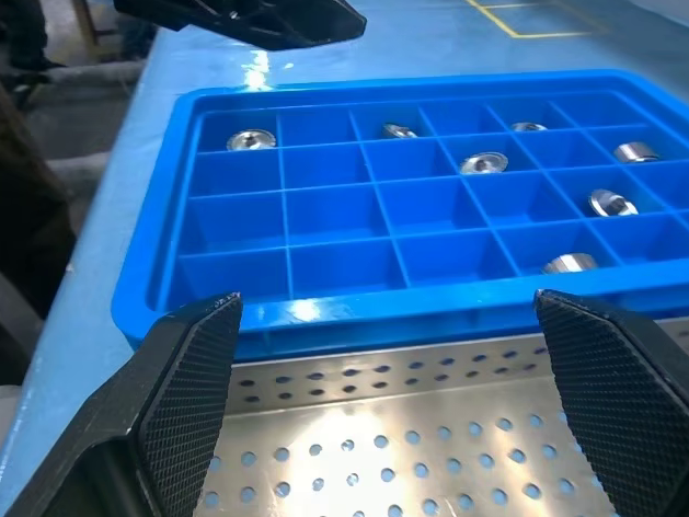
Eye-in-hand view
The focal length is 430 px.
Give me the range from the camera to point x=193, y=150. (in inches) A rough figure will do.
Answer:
about 10in
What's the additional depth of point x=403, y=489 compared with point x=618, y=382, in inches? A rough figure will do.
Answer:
about 4in
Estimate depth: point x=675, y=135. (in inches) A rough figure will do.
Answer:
about 11in
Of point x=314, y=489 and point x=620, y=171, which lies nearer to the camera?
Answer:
point x=314, y=489
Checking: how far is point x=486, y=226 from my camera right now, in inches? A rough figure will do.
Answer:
about 9in
